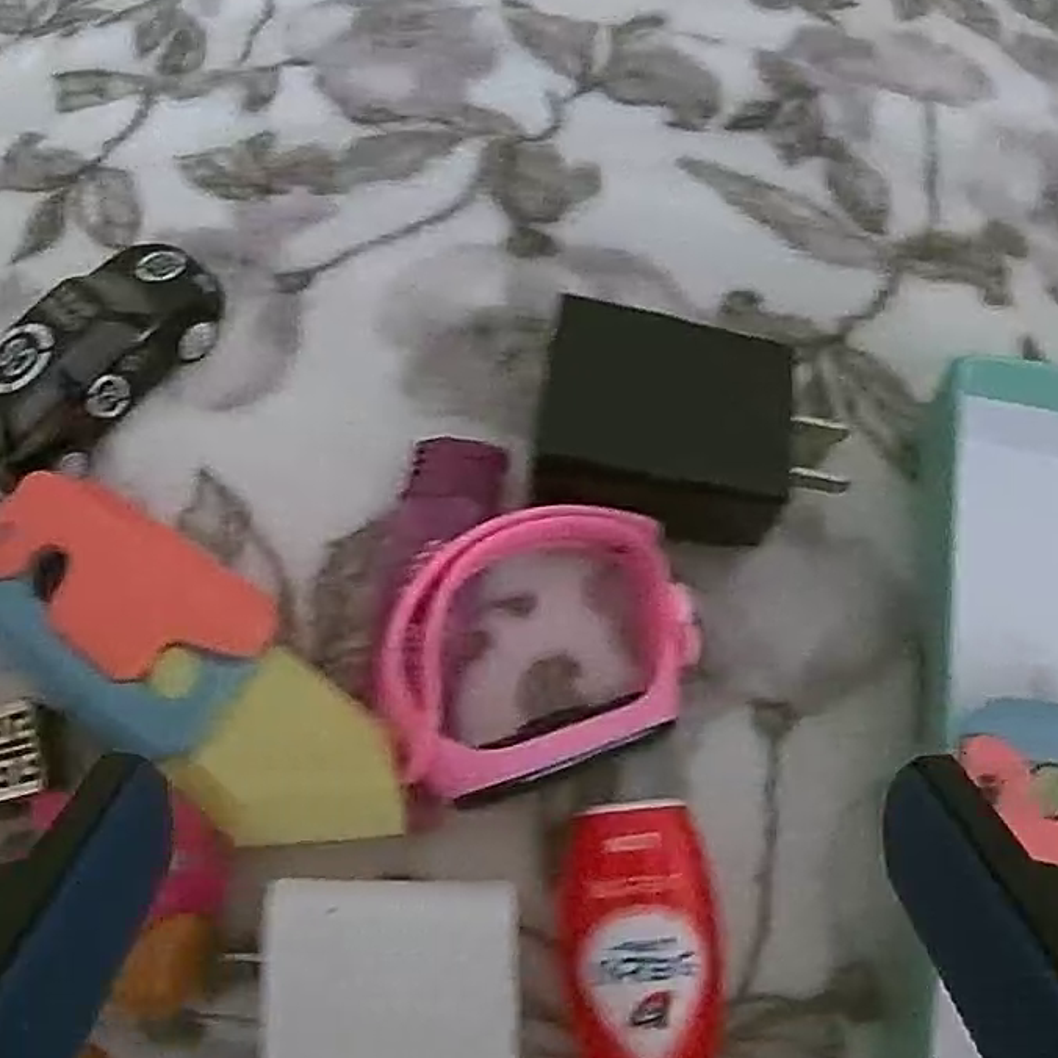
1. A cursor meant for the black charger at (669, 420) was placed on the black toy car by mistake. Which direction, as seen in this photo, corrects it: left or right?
right
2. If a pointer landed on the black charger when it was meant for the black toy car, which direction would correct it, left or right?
left
